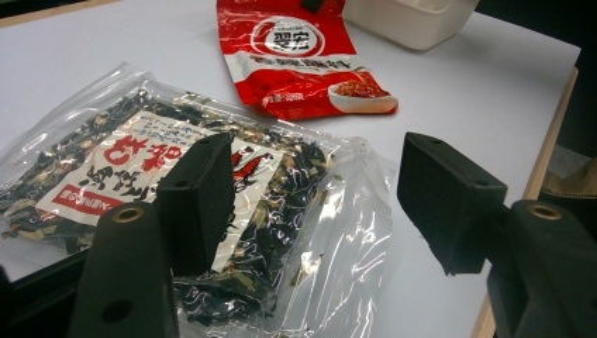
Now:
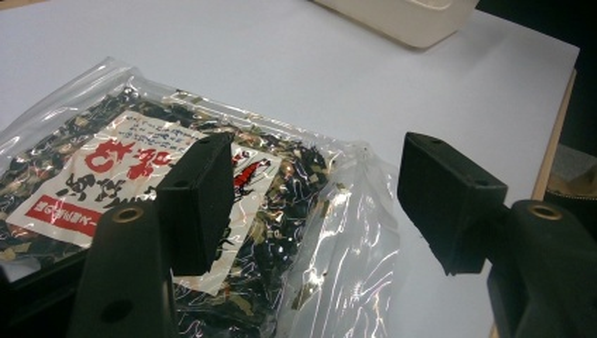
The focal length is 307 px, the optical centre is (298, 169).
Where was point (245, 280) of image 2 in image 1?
[248, 260]
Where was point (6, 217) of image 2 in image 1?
[35, 204]
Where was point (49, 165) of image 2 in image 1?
[72, 159]
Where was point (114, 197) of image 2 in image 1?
[130, 187]
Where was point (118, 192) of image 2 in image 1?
[134, 182]
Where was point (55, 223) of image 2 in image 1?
[78, 208]
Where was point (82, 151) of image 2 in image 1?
[101, 146]
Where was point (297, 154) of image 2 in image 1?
[298, 149]
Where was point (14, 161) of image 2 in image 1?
[42, 155]
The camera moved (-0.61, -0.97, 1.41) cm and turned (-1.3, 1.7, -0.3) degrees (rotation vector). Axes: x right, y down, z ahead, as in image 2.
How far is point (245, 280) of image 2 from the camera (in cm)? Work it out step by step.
Same point in image 1: (248, 260)
Lens distortion: small
Corrected for the turn = (248, 260) rotated by (1.3, -1.7, 0.3) degrees = (238, 253)
Disparity in y = 253 - 280 = -27 px
Pixels from centre = 253 - 169 = 84 px
Depth = (focal length · move down - pixels from centre · move ahead) / disparity = (307 · (-0.97) - 84 · 1.41) / (-27) = (-297.79 - 118.44) / (-27) = -416.23 / (-27) = 15.4 cm
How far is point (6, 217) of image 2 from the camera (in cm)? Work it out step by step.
Same point in image 1: (35, 204)
Lens distortion: small
Corrected for the turn = (35, 204) rotated by (1.3, -1.7, 0.3) degrees = (19, 196)
Disparity in y = 196 - 217 = -21 px
Pixels from centre = 196 - 169 = 27 px
Depth = (focal length · move down - pixels from centre · move ahead) / disparity = (307 · (-0.97) - 27 · 1.41) / (-21) = (-297.79 - 38.07) / (-21) = -335.86 / (-21) = 16.0 cm
